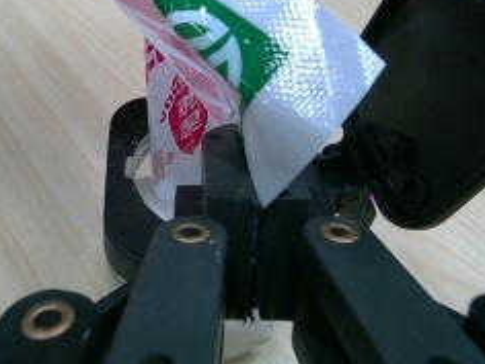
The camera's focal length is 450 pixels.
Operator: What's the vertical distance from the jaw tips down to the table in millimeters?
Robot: 114 millimeters
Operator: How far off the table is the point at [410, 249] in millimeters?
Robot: 0 millimeters
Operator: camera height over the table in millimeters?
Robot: 194 millimeters
